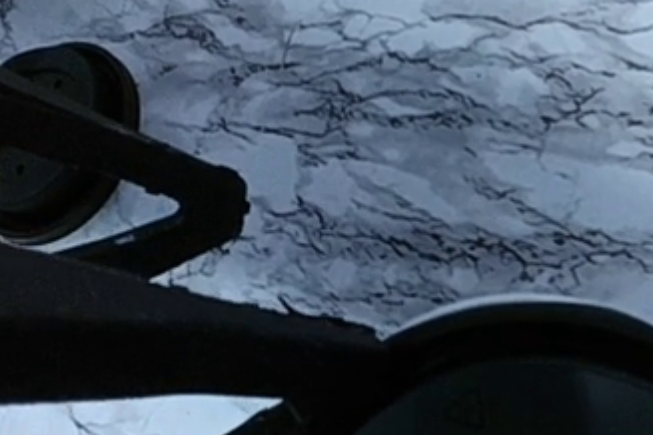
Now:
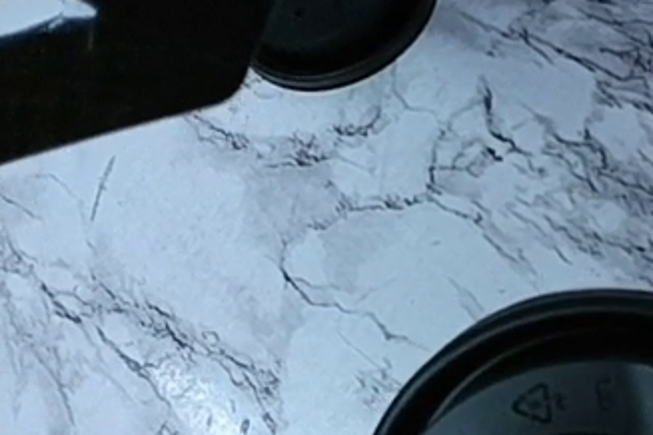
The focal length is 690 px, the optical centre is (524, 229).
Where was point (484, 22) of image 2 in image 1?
[185, 124]
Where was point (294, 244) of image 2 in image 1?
hidden
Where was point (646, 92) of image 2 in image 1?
[345, 141]
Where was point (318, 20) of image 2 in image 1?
[36, 173]
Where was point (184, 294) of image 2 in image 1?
out of view
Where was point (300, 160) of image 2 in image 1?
hidden
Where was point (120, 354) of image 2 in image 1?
out of view
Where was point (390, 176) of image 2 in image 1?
hidden
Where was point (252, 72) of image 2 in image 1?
[2, 239]
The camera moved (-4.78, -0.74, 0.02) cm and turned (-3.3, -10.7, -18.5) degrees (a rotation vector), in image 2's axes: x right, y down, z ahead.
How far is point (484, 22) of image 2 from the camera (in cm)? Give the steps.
Same point in image 1: (185, 124)
Lens distortion: too large to triangulate
Depth ≈ 25.7 cm
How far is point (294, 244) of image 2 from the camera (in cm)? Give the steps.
Same point in image 1: hidden, so can't triangulate
Depth ≈ 23.9 cm
